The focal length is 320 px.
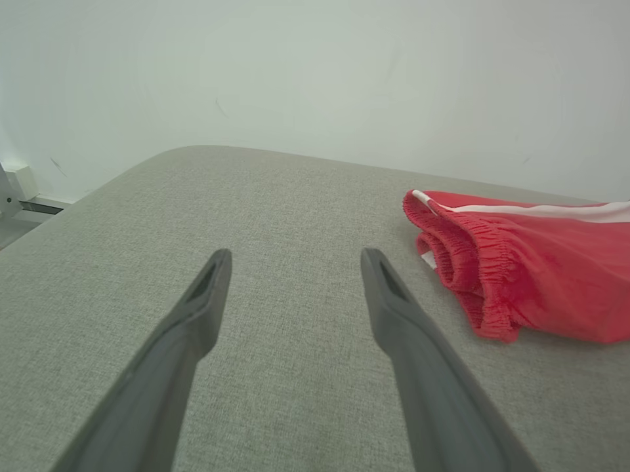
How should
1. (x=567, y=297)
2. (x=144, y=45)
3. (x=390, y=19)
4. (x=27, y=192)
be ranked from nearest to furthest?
(x=567, y=297) < (x=390, y=19) < (x=144, y=45) < (x=27, y=192)

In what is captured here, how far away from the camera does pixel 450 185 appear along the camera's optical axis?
0.41 m

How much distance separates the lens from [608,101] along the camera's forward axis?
53.3 cm

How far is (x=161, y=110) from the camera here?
2.078 ft

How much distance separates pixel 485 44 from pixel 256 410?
614mm

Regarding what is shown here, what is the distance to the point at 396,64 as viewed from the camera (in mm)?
551

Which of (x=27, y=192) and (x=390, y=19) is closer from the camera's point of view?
(x=390, y=19)

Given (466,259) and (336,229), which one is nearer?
(466,259)

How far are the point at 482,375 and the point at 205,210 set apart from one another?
0.27 meters

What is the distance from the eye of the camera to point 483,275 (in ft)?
0.65

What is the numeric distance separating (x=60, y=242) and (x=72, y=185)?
25.03 inches

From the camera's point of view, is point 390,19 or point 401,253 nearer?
point 401,253

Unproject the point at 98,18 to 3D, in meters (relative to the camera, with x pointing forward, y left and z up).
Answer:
(0.560, 0.405, 0.411)

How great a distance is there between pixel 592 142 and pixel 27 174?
122.0 centimetres

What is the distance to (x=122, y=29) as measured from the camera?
0.57 m

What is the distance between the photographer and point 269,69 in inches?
22.66

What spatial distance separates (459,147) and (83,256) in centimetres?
60.8

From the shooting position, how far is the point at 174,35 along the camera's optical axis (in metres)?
0.56

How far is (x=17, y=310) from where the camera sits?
0.20 m

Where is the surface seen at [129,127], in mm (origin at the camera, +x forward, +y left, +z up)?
(659, 400, 236)

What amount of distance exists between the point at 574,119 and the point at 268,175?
53.7 centimetres

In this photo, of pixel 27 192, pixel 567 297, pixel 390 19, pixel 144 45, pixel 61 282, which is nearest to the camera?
pixel 567 297

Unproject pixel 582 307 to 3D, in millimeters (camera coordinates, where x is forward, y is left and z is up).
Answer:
(198, -164, -44)
